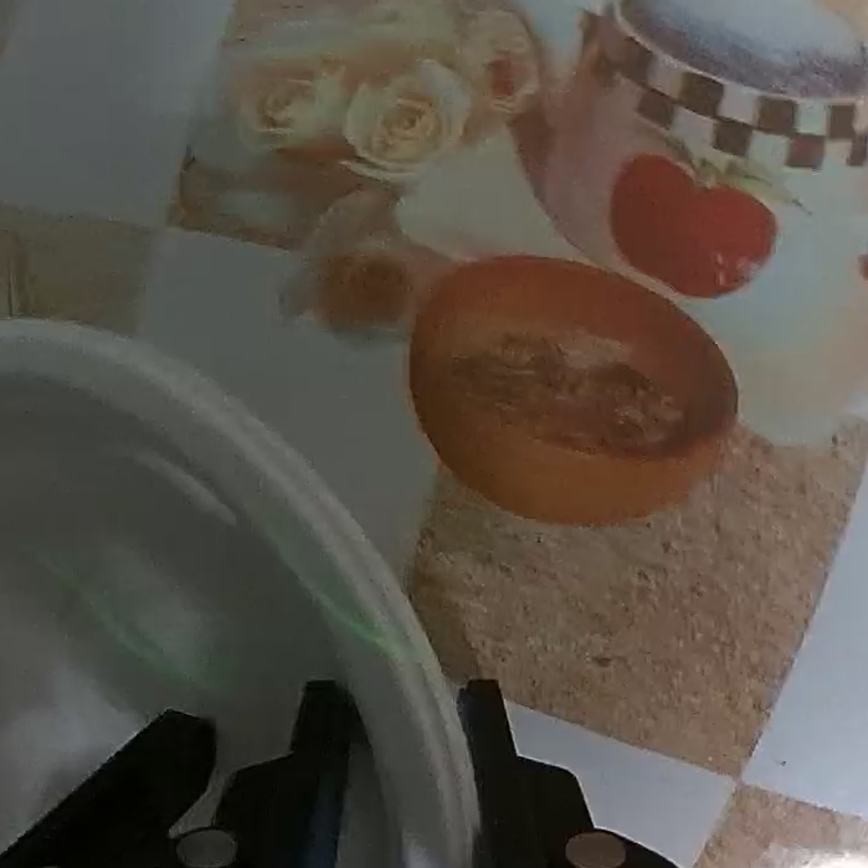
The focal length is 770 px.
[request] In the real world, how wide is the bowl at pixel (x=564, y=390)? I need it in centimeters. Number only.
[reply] 5
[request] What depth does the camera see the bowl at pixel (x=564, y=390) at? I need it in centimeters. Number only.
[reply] 11
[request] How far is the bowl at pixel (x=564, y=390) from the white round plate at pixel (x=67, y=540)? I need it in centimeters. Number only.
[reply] 9
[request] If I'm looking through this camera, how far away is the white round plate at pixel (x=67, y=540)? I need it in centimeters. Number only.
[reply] 12
